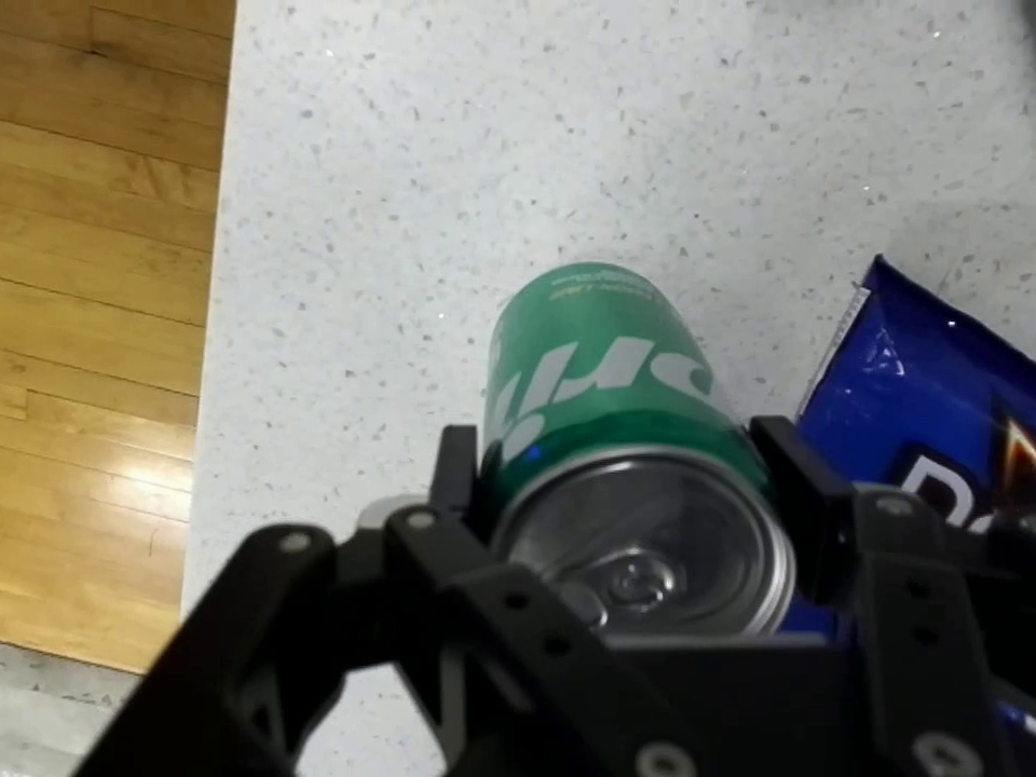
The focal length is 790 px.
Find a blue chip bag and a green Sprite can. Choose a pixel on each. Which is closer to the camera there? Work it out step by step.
Blue chip bag: pixel (939, 417), depth ~ 20.4 cm
Green Sprite can: pixel (622, 467), depth ~ 13.4 cm
Compare the depths: 13.4 < 20.4
Answer: green Sprite can
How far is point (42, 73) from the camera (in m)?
1.090
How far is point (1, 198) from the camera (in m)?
1.164
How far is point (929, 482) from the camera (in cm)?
20.7
